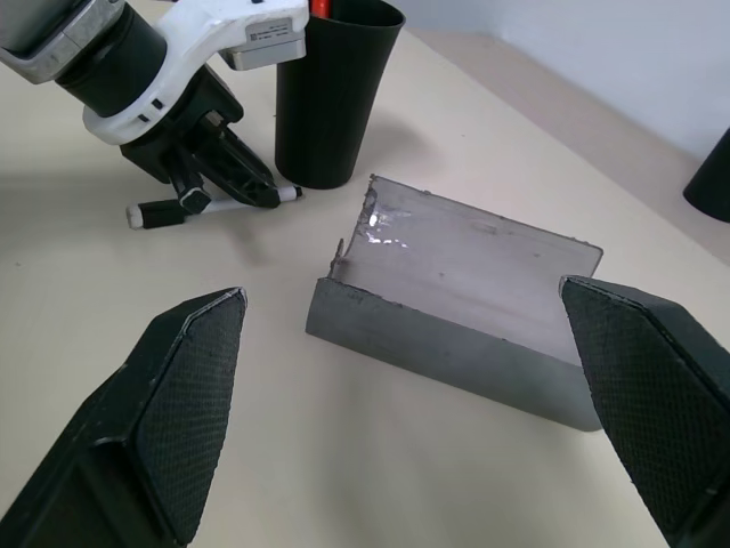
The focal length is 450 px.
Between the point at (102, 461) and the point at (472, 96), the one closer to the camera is the point at (102, 461).
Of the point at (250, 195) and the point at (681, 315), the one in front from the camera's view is the point at (681, 315).
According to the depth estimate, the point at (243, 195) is 26.8 cm from the camera.
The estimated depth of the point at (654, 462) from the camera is 7.0 cm.
